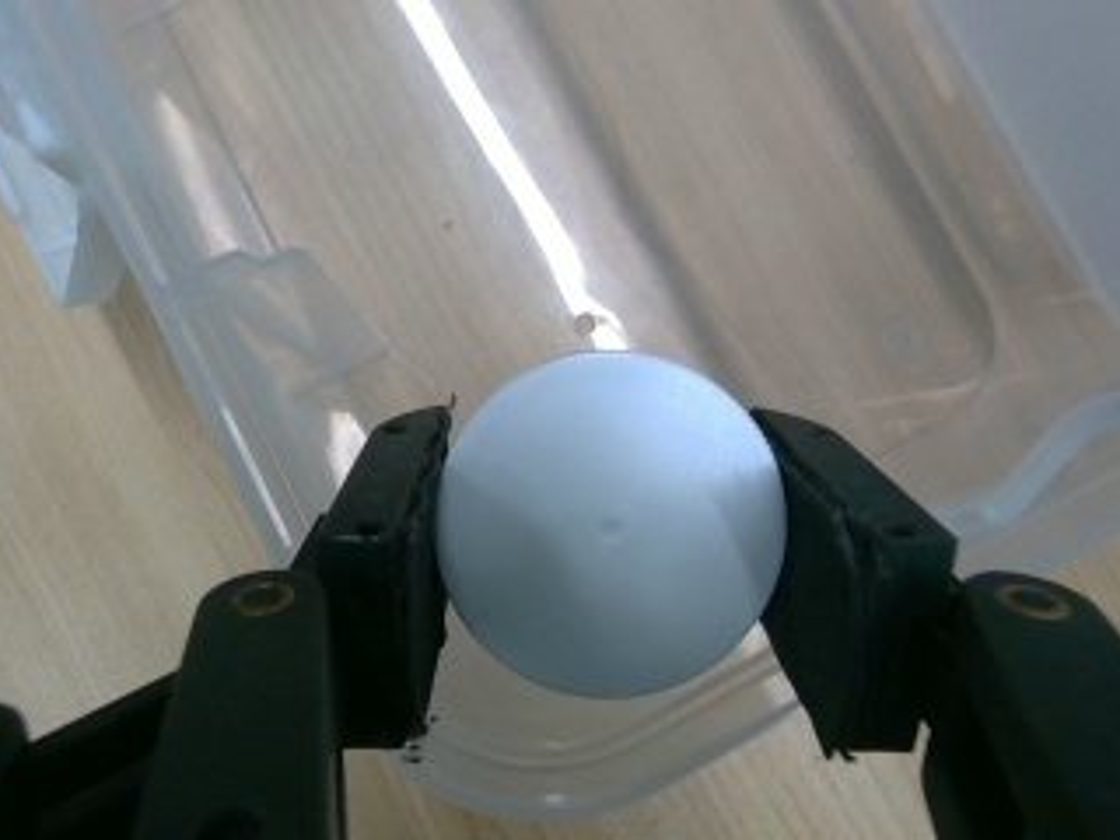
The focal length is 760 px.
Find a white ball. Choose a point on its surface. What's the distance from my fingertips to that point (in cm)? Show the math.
Where the fingertips would meet: pixel (590, 463), depth ≈ 11.2 cm
White ball: pixel (610, 495), depth ≈ 8.4 cm
Ahead = object depth − fingertip depth = 8.4 − 11.2 = -2.8 cm
Right of the fingertips ≈ 0.0 cm
Down from the fingertips ≈ 0.2 cm
Distance = √(ahead² + right² + down²) = √((-2.8)² + 0.0² + 0.2²) = 2.8 cm
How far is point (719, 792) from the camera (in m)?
0.208
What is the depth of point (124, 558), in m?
0.210
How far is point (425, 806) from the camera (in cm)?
20.6
